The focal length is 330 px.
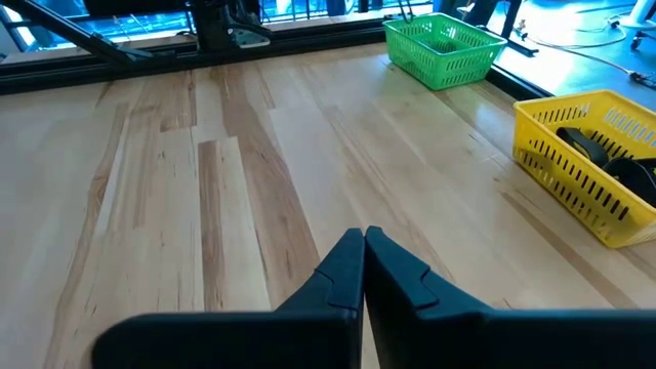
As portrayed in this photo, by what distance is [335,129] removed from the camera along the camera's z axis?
39.4cm

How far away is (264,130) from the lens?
394 millimetres

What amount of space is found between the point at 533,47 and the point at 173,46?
308.6cm

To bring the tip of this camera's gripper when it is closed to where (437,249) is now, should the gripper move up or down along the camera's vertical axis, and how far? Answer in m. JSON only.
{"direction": "down", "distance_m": 0.032}

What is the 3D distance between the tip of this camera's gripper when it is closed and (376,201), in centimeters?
19.8

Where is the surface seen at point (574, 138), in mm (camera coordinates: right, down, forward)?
(234, -45, 322)

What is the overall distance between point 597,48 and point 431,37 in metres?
3.11

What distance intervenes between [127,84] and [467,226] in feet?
1.67

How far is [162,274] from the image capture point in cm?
25.0

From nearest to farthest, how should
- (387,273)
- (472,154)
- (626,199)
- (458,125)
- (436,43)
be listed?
(387,273)
(626,199)
(472,154)
(458,125)
(436,43)

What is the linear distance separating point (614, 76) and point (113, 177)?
308.8 centimetres

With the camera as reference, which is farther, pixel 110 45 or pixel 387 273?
pixel 110 45

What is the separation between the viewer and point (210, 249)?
0.874ft

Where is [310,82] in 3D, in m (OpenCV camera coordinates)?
(-0.036, -0.151, 0.489)

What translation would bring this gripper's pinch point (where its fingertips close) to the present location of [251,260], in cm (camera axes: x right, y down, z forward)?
(-7.5, 4.0, 14.9)

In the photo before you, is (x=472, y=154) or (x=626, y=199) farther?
(x=472, y=154)

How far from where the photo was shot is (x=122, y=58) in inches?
19.65

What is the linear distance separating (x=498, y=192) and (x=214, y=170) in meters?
0.28

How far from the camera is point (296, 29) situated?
0.61m

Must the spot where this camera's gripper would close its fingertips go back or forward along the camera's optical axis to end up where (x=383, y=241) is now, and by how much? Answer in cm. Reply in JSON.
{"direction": "back", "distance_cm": 1.8}

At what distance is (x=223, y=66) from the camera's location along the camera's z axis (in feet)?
1.77

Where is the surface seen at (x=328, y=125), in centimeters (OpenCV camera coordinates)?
(-0.8, -7.2, 40.2)

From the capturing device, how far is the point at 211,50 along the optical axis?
0.54 meters

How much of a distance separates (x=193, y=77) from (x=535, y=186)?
48.4 centimetres

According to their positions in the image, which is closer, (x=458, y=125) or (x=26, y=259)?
(x=26, y=259)

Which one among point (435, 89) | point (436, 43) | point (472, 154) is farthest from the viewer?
point (436, 43)

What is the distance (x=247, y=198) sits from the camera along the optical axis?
1.015 ft
